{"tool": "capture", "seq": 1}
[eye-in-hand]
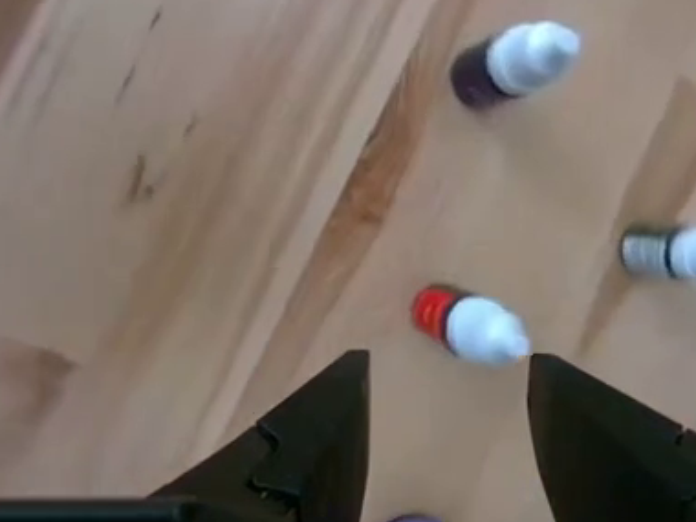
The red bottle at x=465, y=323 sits 0.157 metres from the camera.
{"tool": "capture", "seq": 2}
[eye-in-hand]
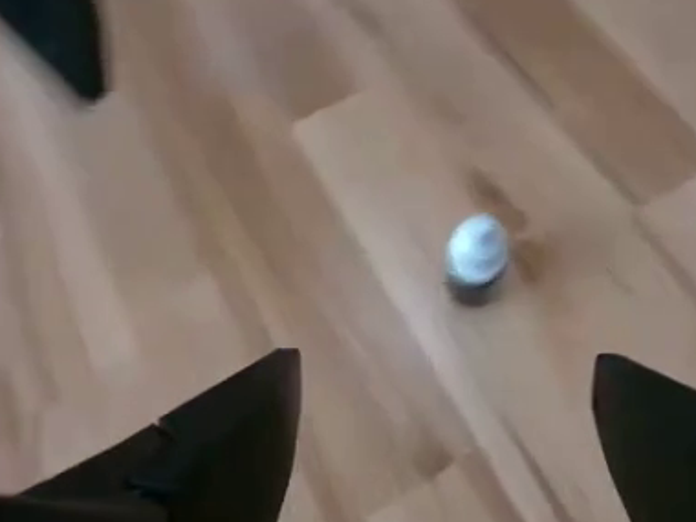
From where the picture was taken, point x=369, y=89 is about 0.245 metres away.
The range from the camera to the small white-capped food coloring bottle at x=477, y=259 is 0.172 metres.
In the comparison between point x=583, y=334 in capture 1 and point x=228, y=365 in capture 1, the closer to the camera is point x=228, y=365 in capture 1.
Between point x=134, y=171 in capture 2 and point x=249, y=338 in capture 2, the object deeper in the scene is point x=134, y=171 in capture 2.
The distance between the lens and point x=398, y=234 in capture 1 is 0.183 metres.
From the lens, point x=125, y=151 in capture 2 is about 0.251 metres away.
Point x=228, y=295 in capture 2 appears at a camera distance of 0.220 metres.
